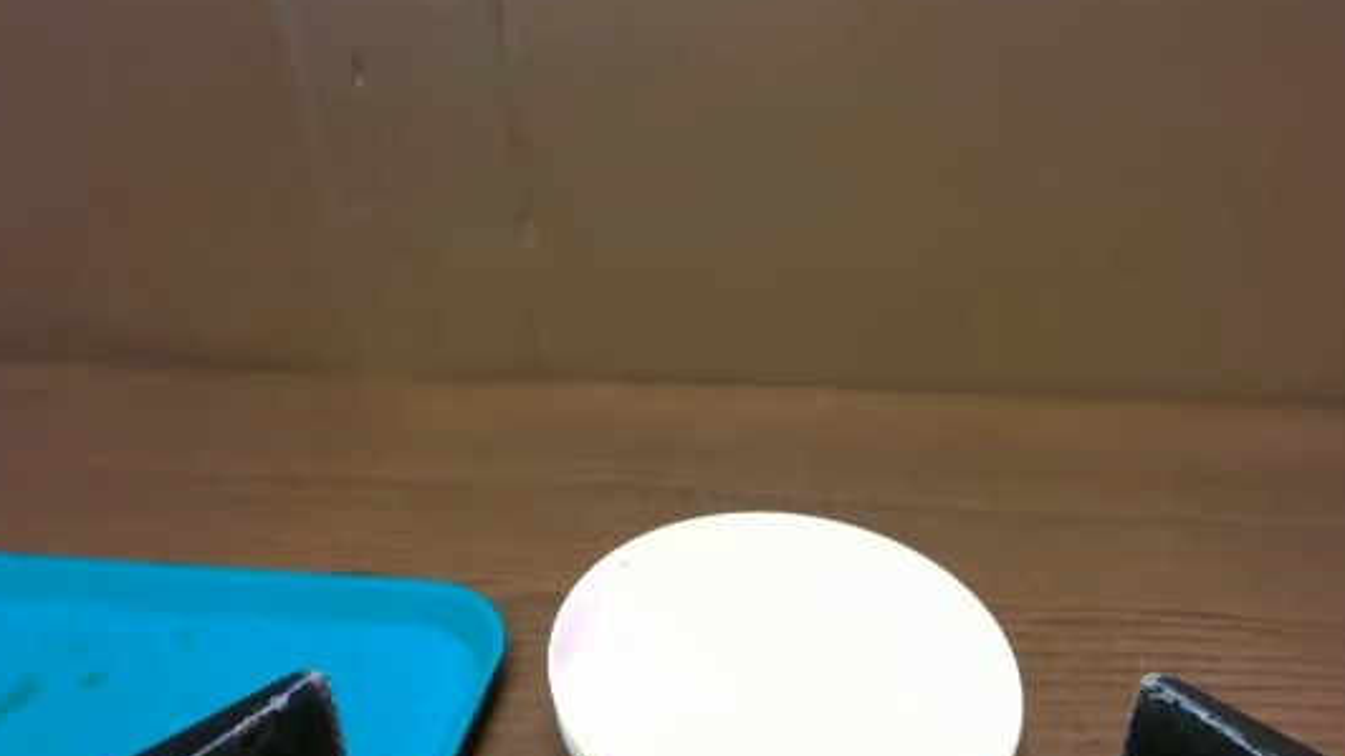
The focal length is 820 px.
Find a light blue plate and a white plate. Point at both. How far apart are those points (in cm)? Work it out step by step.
Light blue plate: pixel (92, 651), depth ≈ 36.0 cm
White plate: pixel (790, 686), depth ≈ 32.1 cm
Gap in the image plane ≈ 30.6 cm
Depth gap = 36.0 - 32.1 = 3.9 cm
Total distance = sqrt(gap in the image plane^2 + depth gap^2) = sqrt(30.6^2 + 3.9^2) = 30.8 cm
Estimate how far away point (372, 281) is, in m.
0.613
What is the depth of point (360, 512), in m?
0.470
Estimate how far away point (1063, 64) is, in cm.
49.8
